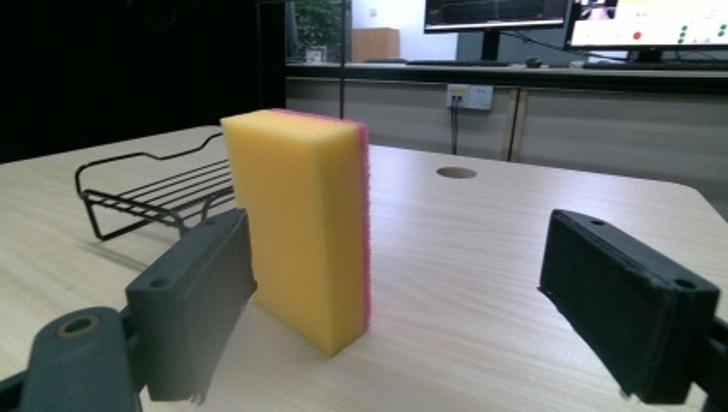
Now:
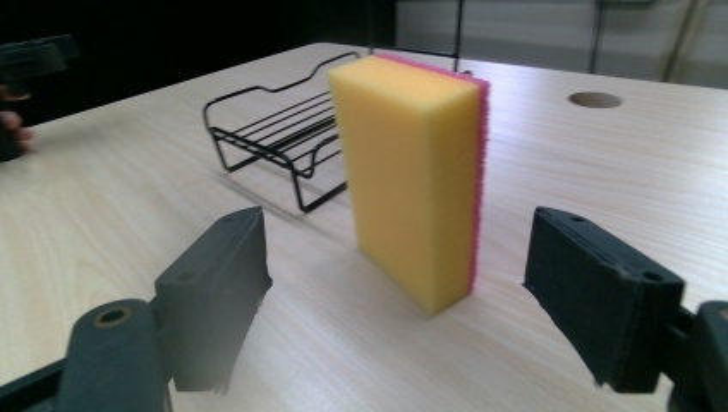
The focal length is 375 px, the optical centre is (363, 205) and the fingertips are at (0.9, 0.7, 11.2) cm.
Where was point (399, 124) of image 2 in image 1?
[291, 157]
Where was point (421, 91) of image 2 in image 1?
[310, 129]
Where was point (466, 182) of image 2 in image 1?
[354, 212]
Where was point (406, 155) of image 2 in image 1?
[298, 186]
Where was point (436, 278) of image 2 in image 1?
[334, 312]
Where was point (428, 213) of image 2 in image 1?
[321, 240]
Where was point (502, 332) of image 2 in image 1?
[401, 362]
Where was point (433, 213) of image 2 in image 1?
[326, 240]
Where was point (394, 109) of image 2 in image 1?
[286, 143]
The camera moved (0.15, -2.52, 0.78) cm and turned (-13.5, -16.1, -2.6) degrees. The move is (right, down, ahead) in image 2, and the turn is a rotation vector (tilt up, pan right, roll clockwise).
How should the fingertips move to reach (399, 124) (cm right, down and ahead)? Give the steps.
Match in image 1: (291, 157)
Lens distortion: small
Without the rotation = (291, 157) rotated by (13.5, 16.1, 2.6) degrees = (401, 62)
Shift in y = 62 - 124 = -62 px
Pixels from centre = 62 - 205 = -143 px
Depth = (focal length * move down - pixels from centre * move ahead) / shift = (375 * (-2.52) - (-143) * 0.78) / (-62) = (-945 - (-111.54)) / (-62) = -833.46 / (-62) = 13.4 cm
Right of the camera = (x - centre x) * depth / focal length = (399 - 363) * 13.4 / 375 = 1.3 cm
Down from the camera = (y - centre y) * depth / focal length = (124 - 205) * 13.4 / 375 = -2.9 cm
Offset = (right, down, depth) - fingertips = (1.3, -2.9, 13.4) - (0.9, 0.7, 11.2) = (0.4, -3.6, 2.2) cm
Between the fingers? no
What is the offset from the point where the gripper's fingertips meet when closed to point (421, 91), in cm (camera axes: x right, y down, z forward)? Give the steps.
Match in image 1: (310, 129)
Lens distortion: small
Without the rotation = (310, 129) rotated by (13.5, 16.1, 2.6) degrees = (423, 30)
Shift in y = 30 - 91 = -61 px
Pixels from centre = 30 - 205 = -175 px
Depth = (focal length * move down - pixels from centre * move ahead) / shift = (375 * (-2.52) - (-175) * 0.78) / (-61) = (-945 - (-136.5)) / (-61) = -808.5 / (-61) = 13.3 cm
Right of the camera = (x - centre x) * depth / focal length = (421 - 363) * 13.3 / 375 = 2.1 cm
Down from the camera = (y - centre y) * depth / focal length = (91 - 205) * 13.3 / 375 = -4.0 cm
Offset = (right, down, depth) - fingertips = (2.1, -4.0, 13.3) - (0.9, 0.7, 11.2) = (1.2, -4.7, 2.1) cm
Between the fingers? no
